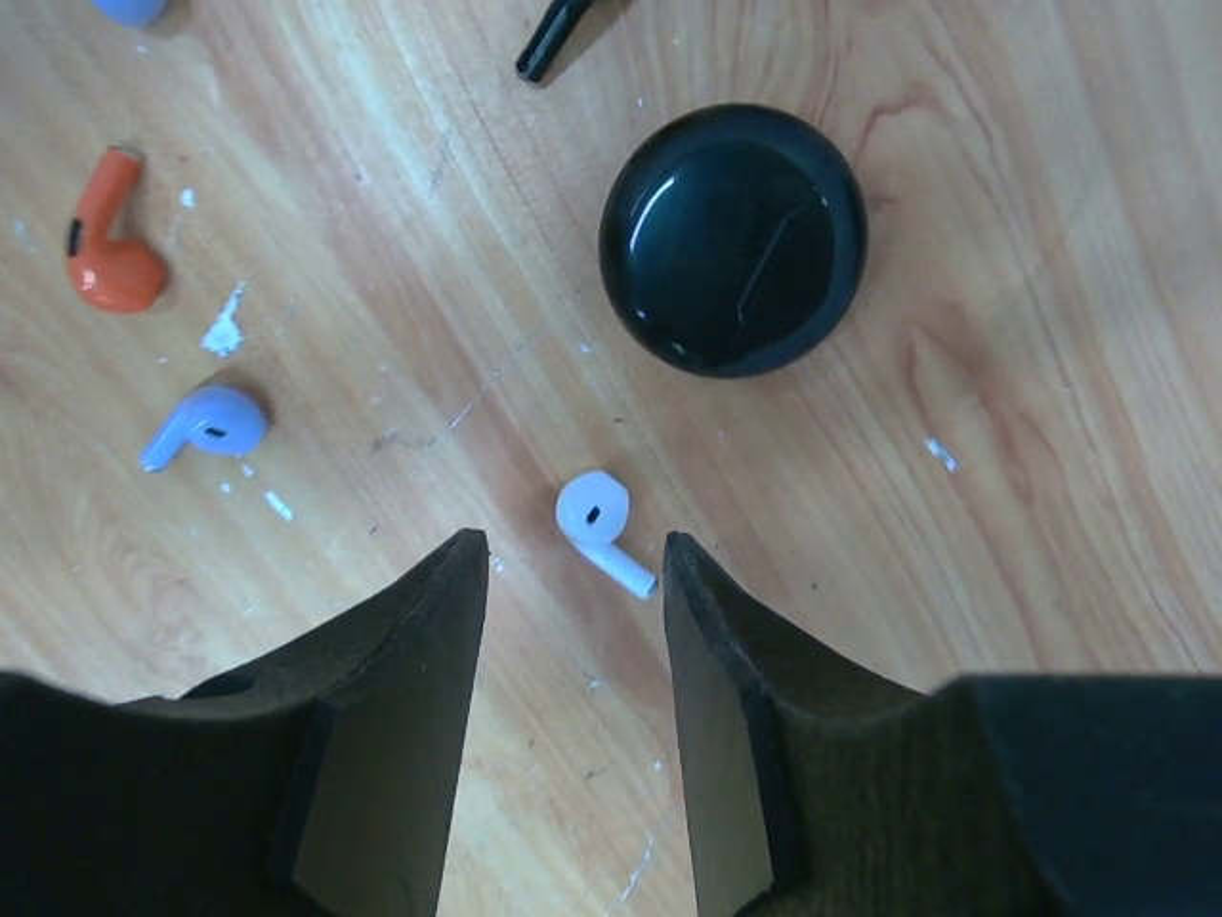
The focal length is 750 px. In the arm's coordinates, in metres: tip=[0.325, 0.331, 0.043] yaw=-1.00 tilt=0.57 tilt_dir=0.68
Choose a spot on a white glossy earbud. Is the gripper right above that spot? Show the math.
White glossy earbud: pixel (592, 505)
Going straight down, the gripper lands at: (581, 518)
Error right in the picture: about 0.003 m
Error up in the picture: about 0.003 m
Picture right, in the arm's axes = (cos(yaw), sin(yaw)) = (cos(-1.00), sin(-1.00)) = (0.540, -0.841)
Picture up, in the arm's axes = (-sin(yaw), cos(yaw)) = (0.841, 0.540)
Move = error right * picture right + error up * picture up = 0.003 * (0.540, -0.841) + 0.003 * (0.841, 0.540) = (0.004, -0.001) m
New position = tip + move = (0.325, 0.331) + (0.004, -0.001) = (0.329, 0.330) m
Distance to move = sqrt(0.004^2 + (-0.001)^2) = 0.004 m
Lined up (within 0.02 m)? 0.004 < 0.02, so yes
